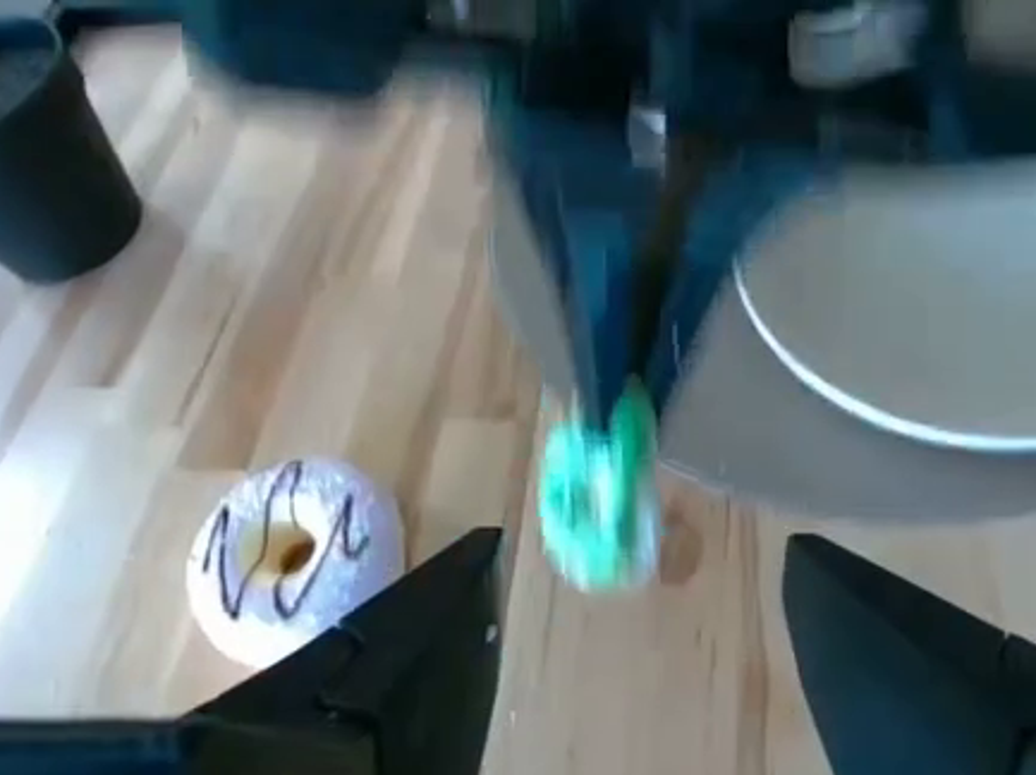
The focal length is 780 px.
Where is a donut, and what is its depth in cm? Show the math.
Position in the image: (300, 539)
Opposite edges: (197, 620), (376, 488)
Apparent size = sqrt((376 - 197)**2 + (620 - 488)**2) = 222 px
True size ~ 8.4 cm
Distance from the camera = focal length * true size / apparent size = 780 * 8.4 / 222 = 29.5 cm
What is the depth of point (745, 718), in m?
0.279
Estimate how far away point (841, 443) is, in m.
0.331
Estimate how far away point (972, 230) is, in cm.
37.6
